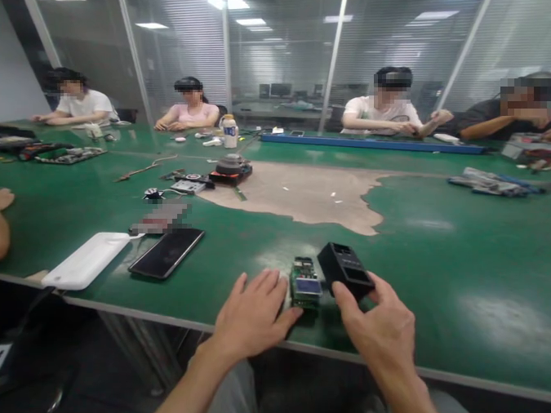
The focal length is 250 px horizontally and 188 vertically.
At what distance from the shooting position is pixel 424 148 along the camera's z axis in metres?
1.351

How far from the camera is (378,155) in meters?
1.379

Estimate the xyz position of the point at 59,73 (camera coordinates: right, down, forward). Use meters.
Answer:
(-1.948, -1.583, 1.963)

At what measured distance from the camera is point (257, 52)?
262.53 inches

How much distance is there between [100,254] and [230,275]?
0.813 feet

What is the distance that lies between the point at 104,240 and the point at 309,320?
415 mm

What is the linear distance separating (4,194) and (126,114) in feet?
8.241

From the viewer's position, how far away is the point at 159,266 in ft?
1.509

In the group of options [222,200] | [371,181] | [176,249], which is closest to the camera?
[176,249]

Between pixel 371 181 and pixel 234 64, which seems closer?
pixel 371 181

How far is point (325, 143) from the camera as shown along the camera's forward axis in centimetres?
136.3

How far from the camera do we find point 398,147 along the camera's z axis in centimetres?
134.7

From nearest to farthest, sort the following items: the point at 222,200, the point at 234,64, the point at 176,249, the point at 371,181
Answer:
the point at 176,249 → the point at 222,200 → the point at 371,181 → the point at 234,64

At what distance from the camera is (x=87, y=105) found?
2199 mm

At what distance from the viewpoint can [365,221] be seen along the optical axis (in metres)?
0.674

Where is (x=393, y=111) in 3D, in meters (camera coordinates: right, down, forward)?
(0.804, -0.863, 1.719)

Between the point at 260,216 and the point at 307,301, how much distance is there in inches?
11.86

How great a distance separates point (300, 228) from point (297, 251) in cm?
9.8

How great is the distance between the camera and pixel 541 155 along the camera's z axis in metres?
1.197

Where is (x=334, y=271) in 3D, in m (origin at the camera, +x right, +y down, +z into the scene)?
(0.086, 0.125, 0.401)

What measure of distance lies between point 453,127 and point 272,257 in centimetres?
245.5
